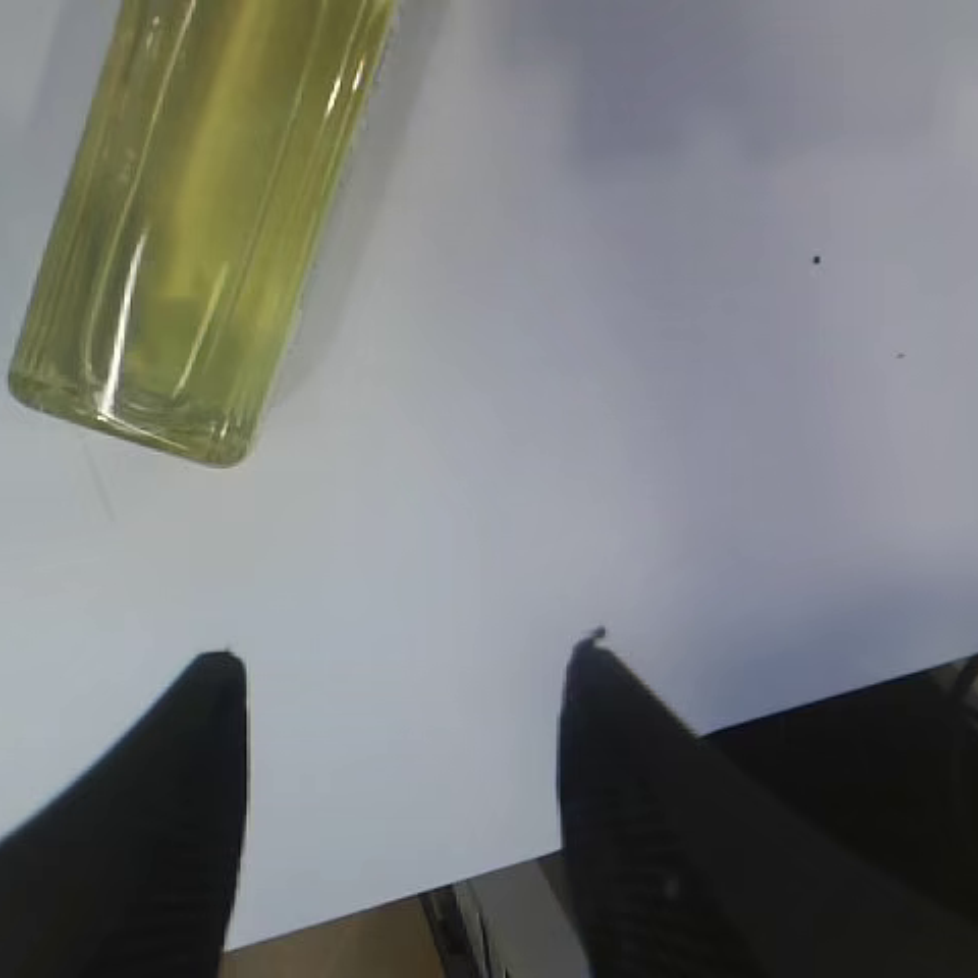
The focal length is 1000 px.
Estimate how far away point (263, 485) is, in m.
0.30
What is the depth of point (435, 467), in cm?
30.0
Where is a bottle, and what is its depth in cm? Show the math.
Position in the image: (229, 100)
Edges: (75, 158), (315, 238)
Apparent size = √((315 - 75)² + (238 - 158)²) = 253 px
Physical size ≈ 5.6 cm
Depth = focal length · physical size / apparent size = 1000 · 5.6 / 253 = 22.1 cm
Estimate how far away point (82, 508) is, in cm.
29.2
